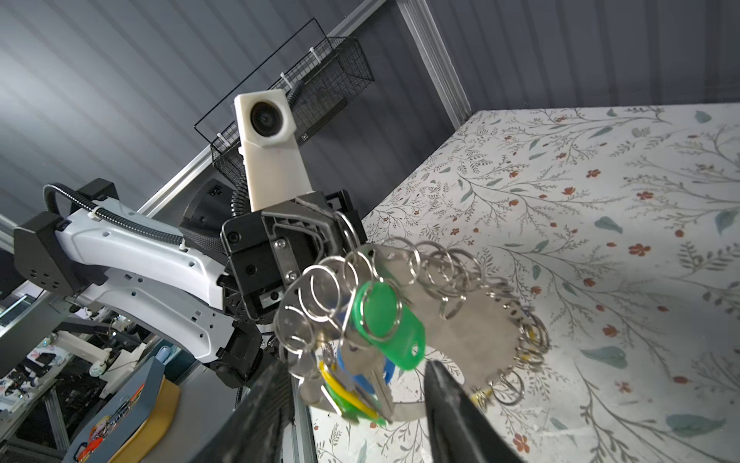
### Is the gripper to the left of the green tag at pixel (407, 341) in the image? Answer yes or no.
yes

